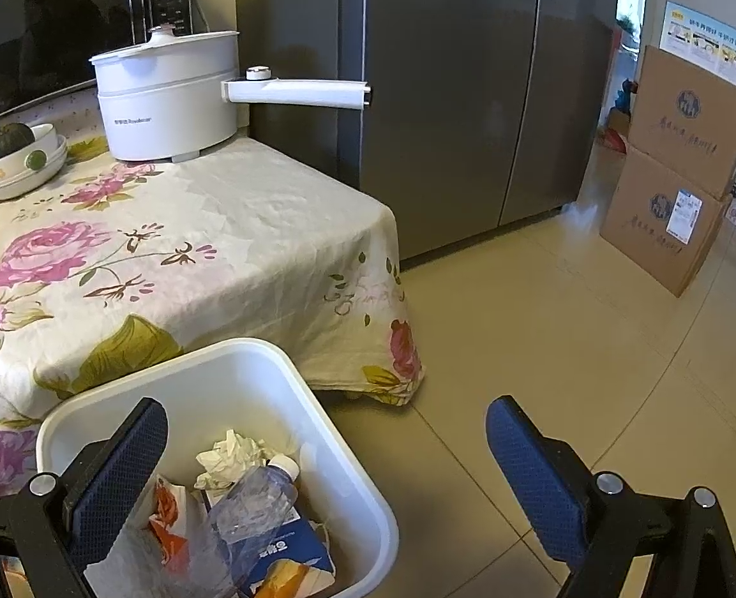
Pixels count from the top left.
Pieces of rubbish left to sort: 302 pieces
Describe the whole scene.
A white bin holding rubbish stands on a tiled floor beside a table with a flowered cloth, where a white pot with a long handle sits. Behind are large dark grey doors, and cardboard boxes are stacked off to the right. Two dark blue gripper fingers show at the bottom of the view.
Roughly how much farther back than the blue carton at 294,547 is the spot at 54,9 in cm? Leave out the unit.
6.5
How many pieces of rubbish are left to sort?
302 pieces
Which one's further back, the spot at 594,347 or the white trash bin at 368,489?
spot at 594,347
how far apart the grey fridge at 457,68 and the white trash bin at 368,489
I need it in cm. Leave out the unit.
62.5
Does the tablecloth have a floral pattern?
Yes, it does.
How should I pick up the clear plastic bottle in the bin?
Grip it gently around its body so the thin plastic doesn't crush, then lift it straight up.
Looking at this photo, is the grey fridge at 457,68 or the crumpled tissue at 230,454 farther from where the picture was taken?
grey fridge
